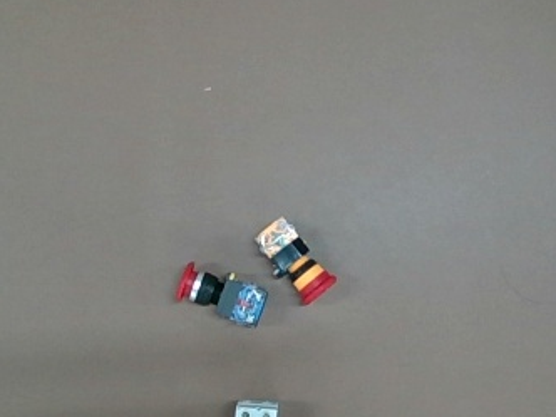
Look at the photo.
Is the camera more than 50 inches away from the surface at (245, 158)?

No.

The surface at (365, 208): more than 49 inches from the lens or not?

No.

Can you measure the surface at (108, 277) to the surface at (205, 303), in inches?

3.9 inches.

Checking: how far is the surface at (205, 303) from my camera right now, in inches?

22.7 inches.

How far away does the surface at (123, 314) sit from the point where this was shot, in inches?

23.6 inches.

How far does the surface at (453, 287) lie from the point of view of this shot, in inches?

23.3 inches.

